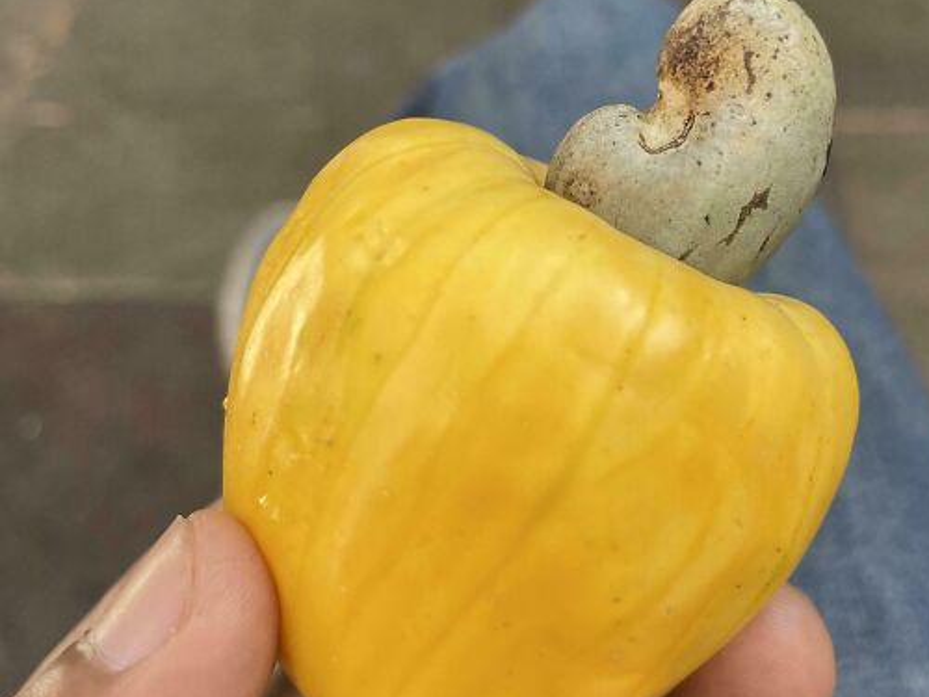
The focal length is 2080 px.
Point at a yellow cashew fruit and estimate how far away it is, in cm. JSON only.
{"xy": [510, 454], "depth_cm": 19.9}
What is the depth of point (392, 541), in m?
0.204
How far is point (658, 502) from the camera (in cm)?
20.2
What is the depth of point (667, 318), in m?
0.200
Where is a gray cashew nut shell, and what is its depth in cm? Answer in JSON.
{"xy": [714, 134], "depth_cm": 20.8}
